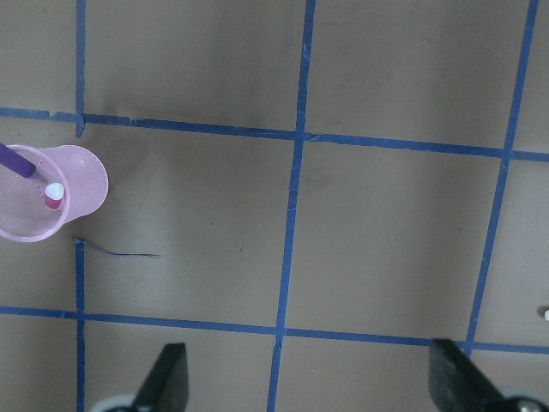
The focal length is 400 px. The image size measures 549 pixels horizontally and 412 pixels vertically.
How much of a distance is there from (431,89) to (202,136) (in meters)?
0.26

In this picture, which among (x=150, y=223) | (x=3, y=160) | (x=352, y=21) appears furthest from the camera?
(x=150, y=223)

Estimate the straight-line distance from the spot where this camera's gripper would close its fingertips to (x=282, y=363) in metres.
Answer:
0.37

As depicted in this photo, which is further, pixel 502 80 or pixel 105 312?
pixel 105 312

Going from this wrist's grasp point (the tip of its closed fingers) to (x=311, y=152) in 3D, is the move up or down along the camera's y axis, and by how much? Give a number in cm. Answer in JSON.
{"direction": "up", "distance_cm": 11.9}

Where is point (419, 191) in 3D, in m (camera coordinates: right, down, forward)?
(0.166, -0.016, 0.463)

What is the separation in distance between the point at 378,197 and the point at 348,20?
0.20m

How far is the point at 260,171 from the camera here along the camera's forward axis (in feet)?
1.50

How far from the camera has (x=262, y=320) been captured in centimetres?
49.3

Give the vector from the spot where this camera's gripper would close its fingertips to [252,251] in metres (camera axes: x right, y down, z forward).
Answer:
(-0.040, -0.003, 0.316)

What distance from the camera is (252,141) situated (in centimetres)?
45.1

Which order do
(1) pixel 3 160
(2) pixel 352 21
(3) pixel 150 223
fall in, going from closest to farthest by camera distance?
1. (1) pixel 3 160
2. (2) pixel 352 21
3. (3) pixel 150 223

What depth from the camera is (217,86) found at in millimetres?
439

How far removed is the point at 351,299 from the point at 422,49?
11.68 inches

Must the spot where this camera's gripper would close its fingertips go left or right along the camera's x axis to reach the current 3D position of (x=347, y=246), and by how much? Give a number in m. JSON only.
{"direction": "right", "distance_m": 0.073}

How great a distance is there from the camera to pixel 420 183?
46.1cm

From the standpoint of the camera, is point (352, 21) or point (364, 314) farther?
point (364, 314)

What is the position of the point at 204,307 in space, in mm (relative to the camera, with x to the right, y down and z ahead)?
(-88, 125, 489)

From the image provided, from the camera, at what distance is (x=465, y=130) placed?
1.475 feet

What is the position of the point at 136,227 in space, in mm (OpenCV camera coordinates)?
(-164, 25, 469)

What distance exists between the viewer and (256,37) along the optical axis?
16.91 inches

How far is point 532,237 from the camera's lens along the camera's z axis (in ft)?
1.55

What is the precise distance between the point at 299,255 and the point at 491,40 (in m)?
0.32

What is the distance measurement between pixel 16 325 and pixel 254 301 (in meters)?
0.30

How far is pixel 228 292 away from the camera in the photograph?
0.48 m

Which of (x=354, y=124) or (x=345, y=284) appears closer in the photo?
(x=354, y=124)

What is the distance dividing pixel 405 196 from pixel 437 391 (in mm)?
347
